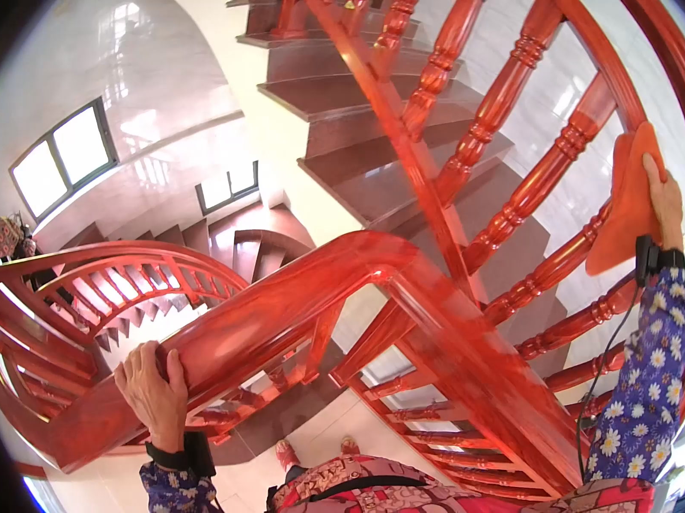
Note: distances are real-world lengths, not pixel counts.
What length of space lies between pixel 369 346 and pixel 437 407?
0.262m

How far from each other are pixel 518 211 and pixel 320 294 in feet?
1.230

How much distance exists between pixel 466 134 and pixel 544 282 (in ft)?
1.063

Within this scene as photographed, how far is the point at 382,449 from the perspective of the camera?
0.995 m

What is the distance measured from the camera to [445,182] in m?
0.491

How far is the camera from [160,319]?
1.953 meters

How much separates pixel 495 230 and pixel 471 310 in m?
0.170

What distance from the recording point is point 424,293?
41.3cm

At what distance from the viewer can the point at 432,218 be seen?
54.9 centimetres

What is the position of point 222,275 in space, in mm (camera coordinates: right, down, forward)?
(-1183, 181, 2396)

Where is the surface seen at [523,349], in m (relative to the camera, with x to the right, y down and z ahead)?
(0.422, 0.219, 0.486)

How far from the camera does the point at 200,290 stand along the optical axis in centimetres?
248.8

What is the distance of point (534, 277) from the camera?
0.423 metres

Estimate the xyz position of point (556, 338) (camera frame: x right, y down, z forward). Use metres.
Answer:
(0.461, 0.179, 0.411)

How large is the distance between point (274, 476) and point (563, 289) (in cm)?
195.3

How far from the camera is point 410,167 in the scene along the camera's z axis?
53.6 cm

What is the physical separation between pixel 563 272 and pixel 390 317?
0.358 metres

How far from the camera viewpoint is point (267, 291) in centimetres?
36.6
